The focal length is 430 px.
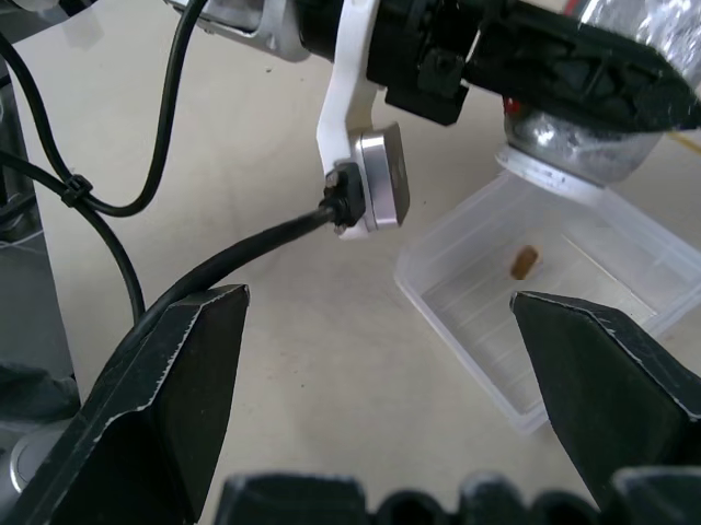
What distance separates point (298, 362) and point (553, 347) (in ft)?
0.555

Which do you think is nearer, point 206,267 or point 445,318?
point 206,267

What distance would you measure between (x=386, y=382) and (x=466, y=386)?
0.130 feet

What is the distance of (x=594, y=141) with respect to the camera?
137 millimetres

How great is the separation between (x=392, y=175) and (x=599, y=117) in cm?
6.5

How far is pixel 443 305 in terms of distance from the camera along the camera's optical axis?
0.776 feet

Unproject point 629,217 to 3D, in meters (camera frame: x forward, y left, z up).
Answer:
(0.237, -0.157, 0.025)

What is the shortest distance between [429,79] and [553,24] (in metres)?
0.037

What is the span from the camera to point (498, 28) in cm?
12.8

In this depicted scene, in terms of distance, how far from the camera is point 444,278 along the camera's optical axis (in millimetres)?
244

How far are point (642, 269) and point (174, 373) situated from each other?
0.787 feet

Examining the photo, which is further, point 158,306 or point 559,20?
point 559,20

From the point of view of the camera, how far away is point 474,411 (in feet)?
0.670

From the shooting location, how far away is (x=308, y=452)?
8.33 inches

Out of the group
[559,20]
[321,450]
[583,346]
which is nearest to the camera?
[583,346]

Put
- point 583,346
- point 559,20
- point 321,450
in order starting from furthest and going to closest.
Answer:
point 321,450, point 559,20, point 583,346

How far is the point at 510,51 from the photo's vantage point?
129mm

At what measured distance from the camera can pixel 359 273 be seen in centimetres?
25.6

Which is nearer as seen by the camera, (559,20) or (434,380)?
(559,20)

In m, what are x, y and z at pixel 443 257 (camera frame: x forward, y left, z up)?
(0.250, -0.056, 0.003)

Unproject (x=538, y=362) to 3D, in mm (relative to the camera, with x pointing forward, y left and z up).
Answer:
(93, -42, -22)

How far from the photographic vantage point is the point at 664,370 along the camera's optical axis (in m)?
0.064

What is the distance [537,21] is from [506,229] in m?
0.141
